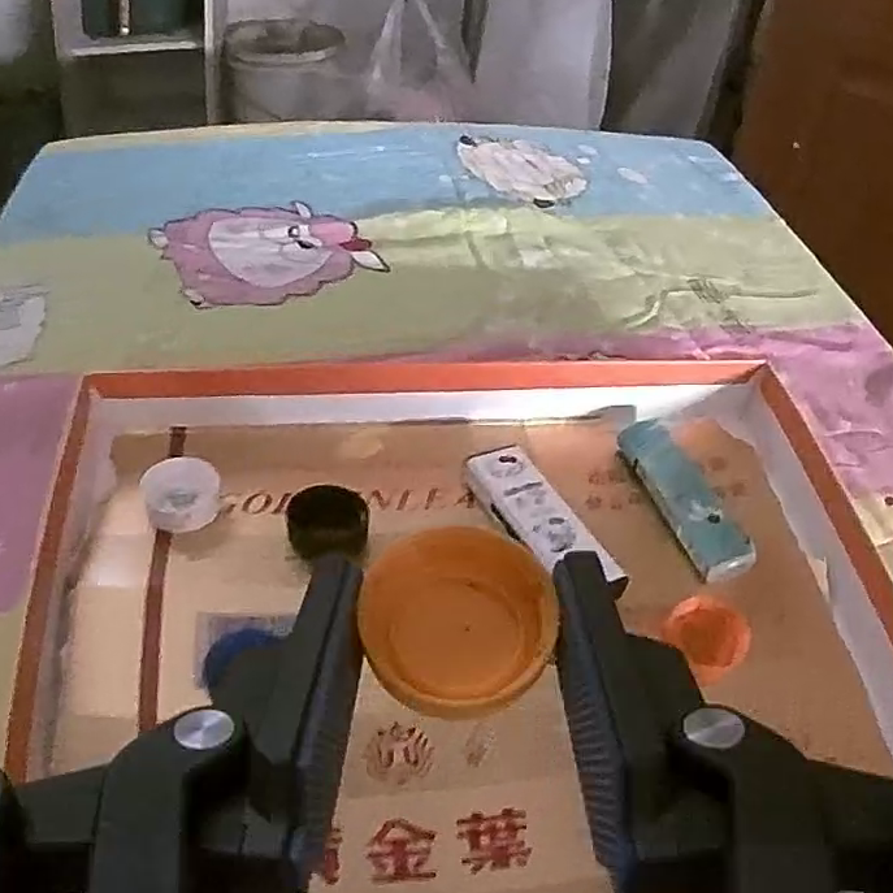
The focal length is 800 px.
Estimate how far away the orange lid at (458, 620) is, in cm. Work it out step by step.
True span ≈ 2.9 cm
Endpoints: (458, 525), (458, 718)
Apparent span = 718 − 525 = 193 px
Distance from the camera = focal length × true span ÷ apparent span = 800 × 2.9 ÷ 193 = 12.0 cm
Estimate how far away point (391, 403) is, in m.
0.328
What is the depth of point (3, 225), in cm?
43.5
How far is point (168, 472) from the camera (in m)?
0.286
